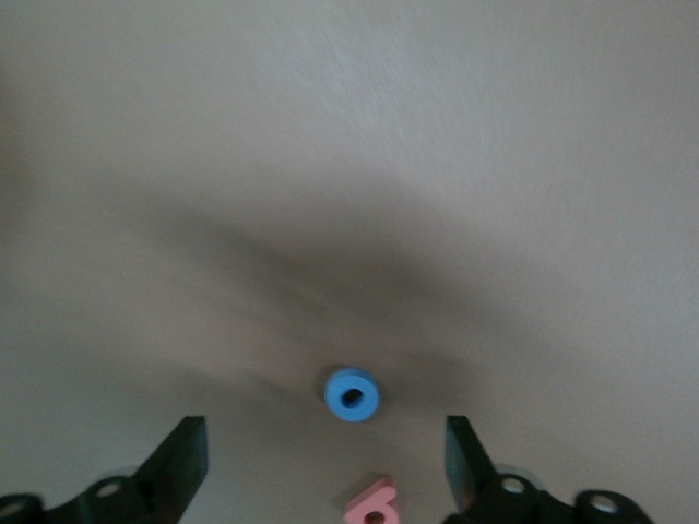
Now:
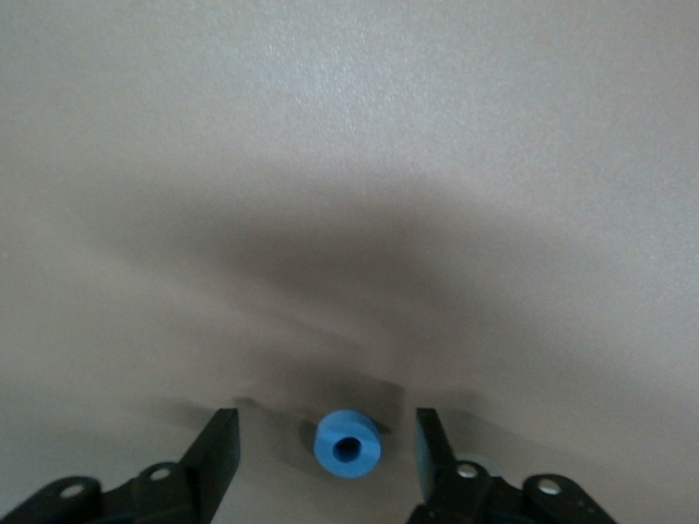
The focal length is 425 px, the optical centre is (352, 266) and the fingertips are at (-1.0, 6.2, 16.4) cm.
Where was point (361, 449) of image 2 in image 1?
[364, 398]
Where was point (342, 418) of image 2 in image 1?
[347, 374]
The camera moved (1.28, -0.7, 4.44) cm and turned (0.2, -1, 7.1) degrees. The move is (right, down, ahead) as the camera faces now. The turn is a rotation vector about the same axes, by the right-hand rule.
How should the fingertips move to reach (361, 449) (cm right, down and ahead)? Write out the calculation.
Same point in image 1: (364, 398)
Lens distortion: small
Corrected for the turn = (364, 398) rotated by (-0.2, 1, -7.1) degrees = (388, 397)
Parallax in y = 397 - 449 = -52 px
Pixels from centre = 397 - 266 = 131 px
Depth = (focal length * move down - pixels from centre * move ahead) / parallax = (425 * (-0.7) - 131 * 4.44) / (-52) = (-297.5 - 581.64) / (-52) = -879.14 / (-52) = 16.9 cm
Right of the camera = (x - centre x) * depth / focal length = (361 - 352) * 16.9 / 425 = 0.4 cm
Down from the camera = (y - centre y) * depth / focal length = (449 - 266) * 16.9 / 425 = 7.3 cm
From the fingertips = (right, down, depth) - fingertips = (0.4, 7.3, 16.9) - (-1.0, 6.2, 16.4) = (1.4, 1.1, 0.5) cm
Would closing now pinch that exact spot? maybe
